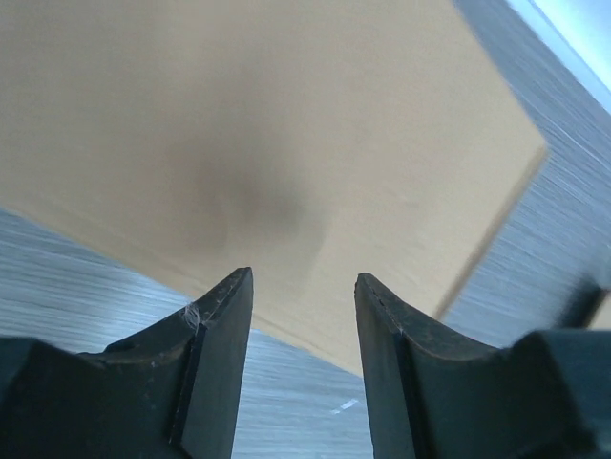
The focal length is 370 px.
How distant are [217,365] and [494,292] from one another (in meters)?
0.32

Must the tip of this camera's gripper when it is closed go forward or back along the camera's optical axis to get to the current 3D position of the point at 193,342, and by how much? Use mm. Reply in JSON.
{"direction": "back", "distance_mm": 72}

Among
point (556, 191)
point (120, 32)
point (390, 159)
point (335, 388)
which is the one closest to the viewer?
point (120, 32)

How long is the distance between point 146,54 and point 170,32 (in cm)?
1.6

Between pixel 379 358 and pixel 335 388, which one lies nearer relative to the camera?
pixel 379 358

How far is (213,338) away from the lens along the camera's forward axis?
0.09 meters

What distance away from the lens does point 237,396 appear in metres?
0.12

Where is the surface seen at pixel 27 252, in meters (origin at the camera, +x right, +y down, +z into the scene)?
(-0.137, 0.011, 0.182)

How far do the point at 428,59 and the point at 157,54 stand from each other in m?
0.17

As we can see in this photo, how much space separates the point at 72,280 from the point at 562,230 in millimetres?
414

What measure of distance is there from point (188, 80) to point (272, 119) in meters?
0.05

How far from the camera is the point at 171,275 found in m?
0.21

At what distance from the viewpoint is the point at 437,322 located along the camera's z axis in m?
0.09

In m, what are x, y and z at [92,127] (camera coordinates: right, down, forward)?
(-0.104, -0.050, 0.180)

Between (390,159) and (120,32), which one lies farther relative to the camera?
(390,159)

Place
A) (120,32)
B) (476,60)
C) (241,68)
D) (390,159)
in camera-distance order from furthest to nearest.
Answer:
(476,60), (390,159), (241,68), (120,32)

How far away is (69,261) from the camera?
191mm

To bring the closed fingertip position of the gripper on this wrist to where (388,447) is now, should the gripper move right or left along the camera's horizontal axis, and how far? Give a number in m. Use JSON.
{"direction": "right", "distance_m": 0.022}

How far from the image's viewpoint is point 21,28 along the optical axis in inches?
6.27

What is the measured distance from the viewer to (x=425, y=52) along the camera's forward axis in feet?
0.81

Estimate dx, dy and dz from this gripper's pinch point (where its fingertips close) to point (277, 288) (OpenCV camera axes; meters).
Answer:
(-0.015, 0.017, 0.072)

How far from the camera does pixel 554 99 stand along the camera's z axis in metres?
0.31

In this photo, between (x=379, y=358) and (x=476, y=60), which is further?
(x=476, y=60)

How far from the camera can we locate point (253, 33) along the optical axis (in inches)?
7.81

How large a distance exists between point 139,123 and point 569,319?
469 millimetres

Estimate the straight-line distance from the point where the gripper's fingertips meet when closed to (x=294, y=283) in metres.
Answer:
0.08

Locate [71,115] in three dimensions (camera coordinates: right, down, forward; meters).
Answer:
(-0.111, -0.055, 0.175)
